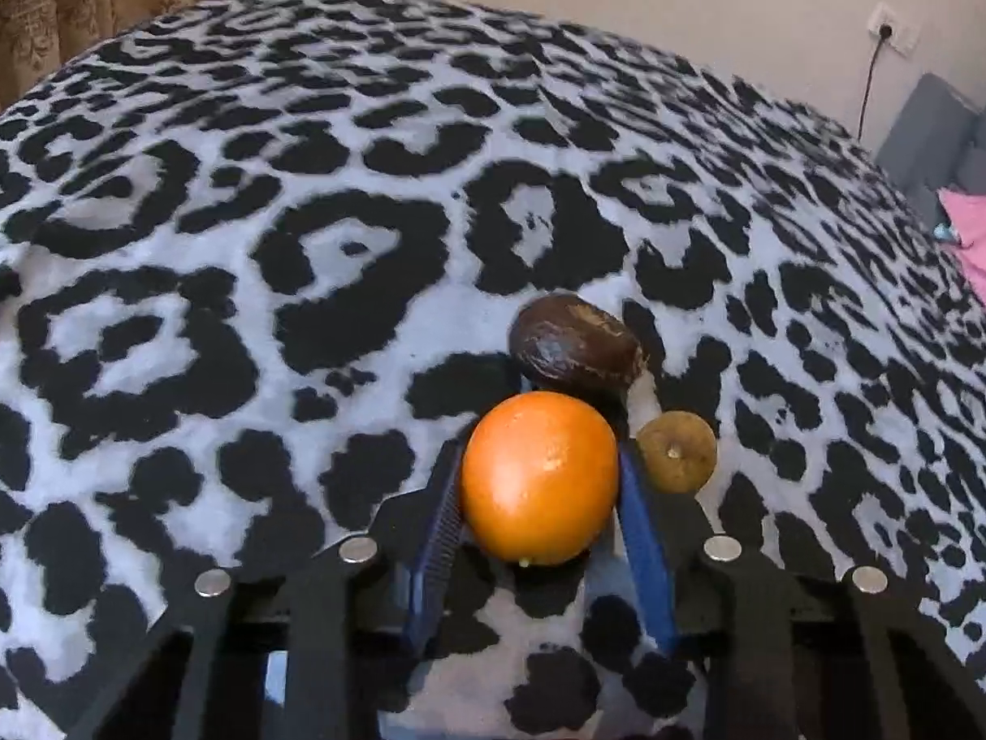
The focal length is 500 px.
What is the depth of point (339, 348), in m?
0.14
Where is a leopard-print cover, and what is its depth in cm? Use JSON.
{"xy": [237, 246], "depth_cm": 15.2}
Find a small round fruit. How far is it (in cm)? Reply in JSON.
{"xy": [677, 451], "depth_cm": 12.9}
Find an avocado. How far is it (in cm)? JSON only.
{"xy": [576, 345], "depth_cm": 13.5}
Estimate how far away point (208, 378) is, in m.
0.12
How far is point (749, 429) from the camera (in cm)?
16.6
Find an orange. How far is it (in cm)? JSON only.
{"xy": [539, 478], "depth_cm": 10.1}
